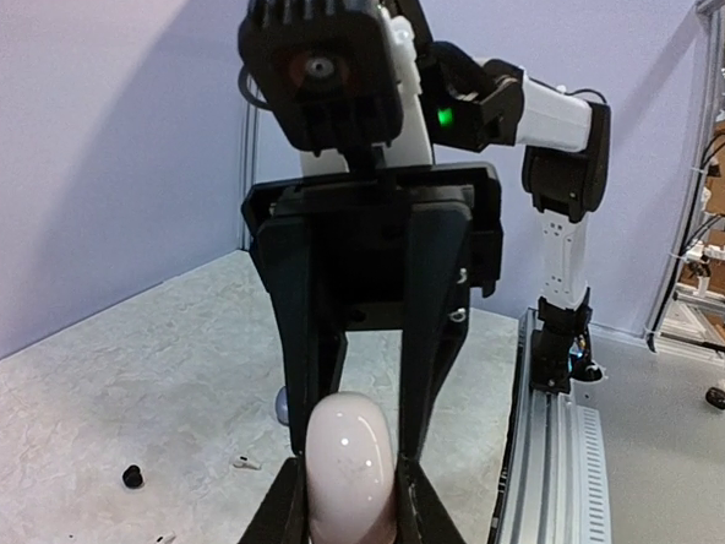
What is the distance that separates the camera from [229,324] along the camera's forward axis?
0.691 metres

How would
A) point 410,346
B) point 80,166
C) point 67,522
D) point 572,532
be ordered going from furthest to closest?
point 80,166 → point 572,532 → point 67,522 → point 410,346

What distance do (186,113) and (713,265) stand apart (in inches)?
60.30

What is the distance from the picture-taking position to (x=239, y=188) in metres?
1.027

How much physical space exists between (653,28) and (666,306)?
57.8 cm

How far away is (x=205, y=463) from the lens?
1.319ft

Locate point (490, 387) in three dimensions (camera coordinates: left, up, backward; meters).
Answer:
(-0.195, -0.176, -0.599)

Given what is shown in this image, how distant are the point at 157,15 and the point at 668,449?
1132 millimetres

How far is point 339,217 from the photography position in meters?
0.146

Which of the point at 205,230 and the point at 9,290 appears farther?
the point at 205,230

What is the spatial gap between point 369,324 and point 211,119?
843 mm

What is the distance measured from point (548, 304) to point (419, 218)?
54.1 centimetres

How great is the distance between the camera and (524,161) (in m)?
0.456

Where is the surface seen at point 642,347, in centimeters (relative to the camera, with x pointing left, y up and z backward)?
(-59.7, -16.3, -74.5)

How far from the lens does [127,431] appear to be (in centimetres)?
41.8

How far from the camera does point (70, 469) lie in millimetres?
342

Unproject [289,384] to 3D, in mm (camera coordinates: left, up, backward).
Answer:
(21, -33, -120)

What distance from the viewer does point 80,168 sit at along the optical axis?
1.890 ft

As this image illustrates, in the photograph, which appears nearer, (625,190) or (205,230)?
(625,190)

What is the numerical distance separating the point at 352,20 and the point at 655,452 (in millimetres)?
644

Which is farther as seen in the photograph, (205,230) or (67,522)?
(205,230)

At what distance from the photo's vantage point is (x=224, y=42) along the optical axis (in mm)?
818

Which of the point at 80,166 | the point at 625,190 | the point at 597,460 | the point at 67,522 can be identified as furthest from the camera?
the point at 625,190
